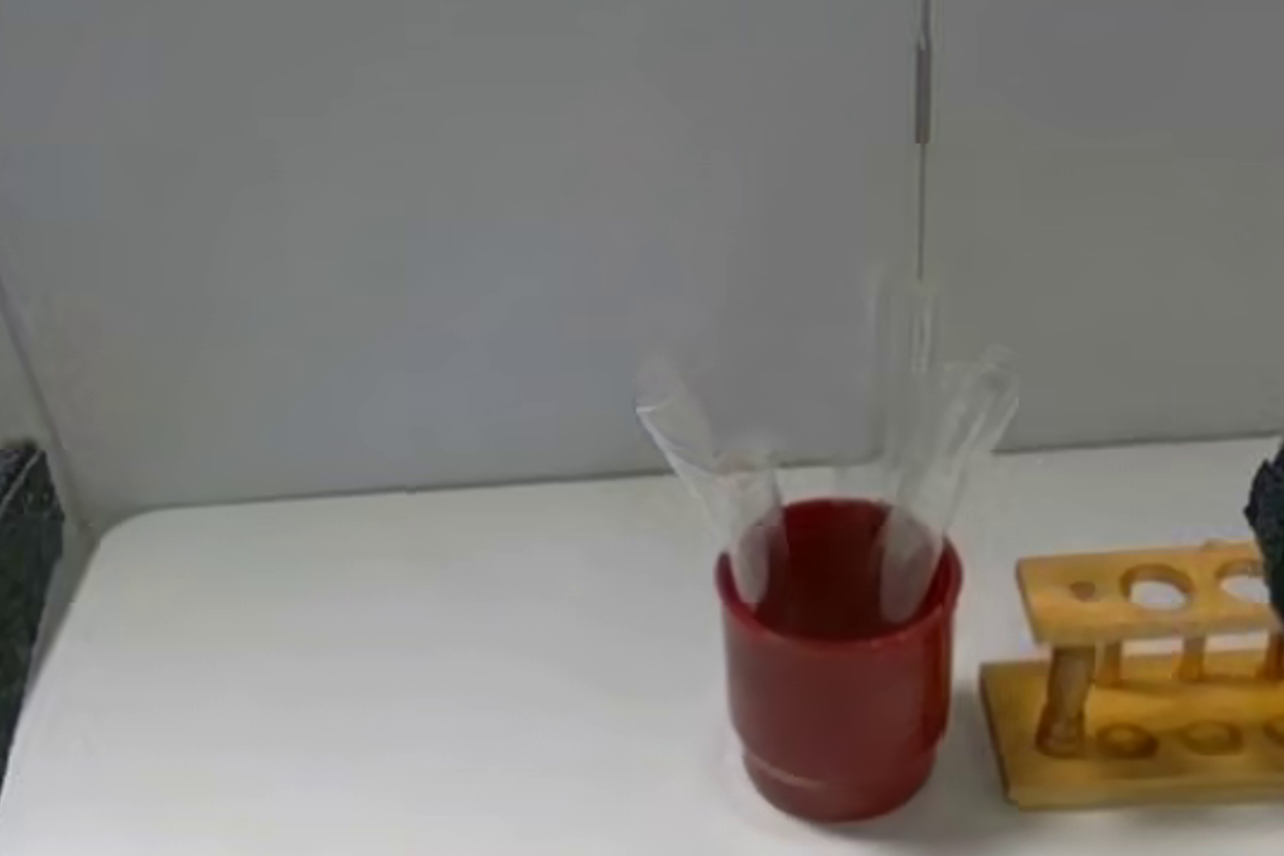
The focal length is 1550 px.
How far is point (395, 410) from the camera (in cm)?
73.5
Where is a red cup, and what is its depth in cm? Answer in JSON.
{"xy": [840, 673], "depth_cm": 50.0}
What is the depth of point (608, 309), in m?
0.691
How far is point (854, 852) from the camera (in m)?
0.538
